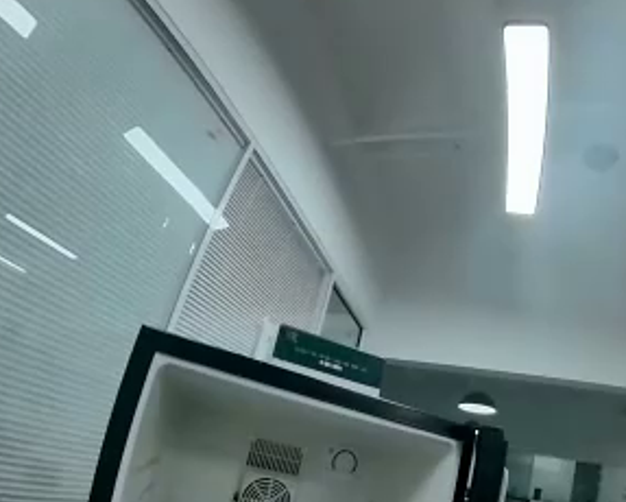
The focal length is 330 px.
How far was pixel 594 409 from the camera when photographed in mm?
2805

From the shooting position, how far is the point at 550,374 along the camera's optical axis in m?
2.161

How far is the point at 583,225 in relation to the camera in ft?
7.455

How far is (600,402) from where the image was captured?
2808mm

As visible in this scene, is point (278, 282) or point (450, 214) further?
point (450, 214)

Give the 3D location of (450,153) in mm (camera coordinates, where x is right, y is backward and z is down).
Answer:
(968, -2400, -744)

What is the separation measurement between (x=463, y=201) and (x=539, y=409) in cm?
264.4

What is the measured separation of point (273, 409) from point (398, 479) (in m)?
0.231

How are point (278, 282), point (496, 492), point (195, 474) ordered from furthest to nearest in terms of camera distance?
point (278, 282), point (195, 474), point (496, 492)

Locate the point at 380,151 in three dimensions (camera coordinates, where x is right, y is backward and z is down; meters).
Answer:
(0.492, -2.568, -0.758)

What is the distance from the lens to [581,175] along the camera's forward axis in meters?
2.034

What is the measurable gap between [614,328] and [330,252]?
8.054ft

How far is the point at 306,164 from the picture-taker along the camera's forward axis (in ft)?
7.056

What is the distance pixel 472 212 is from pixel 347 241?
3.534ft

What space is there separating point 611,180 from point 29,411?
3.255 m

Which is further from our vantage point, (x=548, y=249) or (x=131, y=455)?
(x=548, y=249)

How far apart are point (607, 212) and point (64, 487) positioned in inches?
136.50

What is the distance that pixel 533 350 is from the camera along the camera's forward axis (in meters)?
2.345

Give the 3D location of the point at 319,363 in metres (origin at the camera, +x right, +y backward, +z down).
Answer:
(0.008, -0.412, 0.144)

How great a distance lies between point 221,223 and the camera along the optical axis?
1.482 meters

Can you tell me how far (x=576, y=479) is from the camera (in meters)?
2.548

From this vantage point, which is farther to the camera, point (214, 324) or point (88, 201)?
point (214, 324)

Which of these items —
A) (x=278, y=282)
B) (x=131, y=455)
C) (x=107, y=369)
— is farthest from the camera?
(x=278, y=282)
